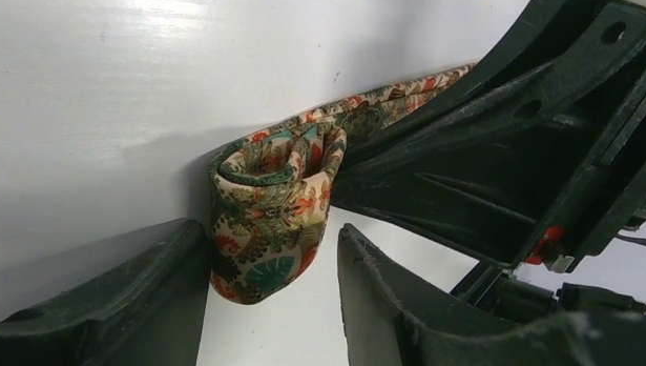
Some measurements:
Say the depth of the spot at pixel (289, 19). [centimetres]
16.7 centimetres
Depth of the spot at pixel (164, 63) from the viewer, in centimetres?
12.6 centimetres
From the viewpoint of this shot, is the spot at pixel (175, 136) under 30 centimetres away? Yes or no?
yes
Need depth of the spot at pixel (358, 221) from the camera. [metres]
0.248 metres
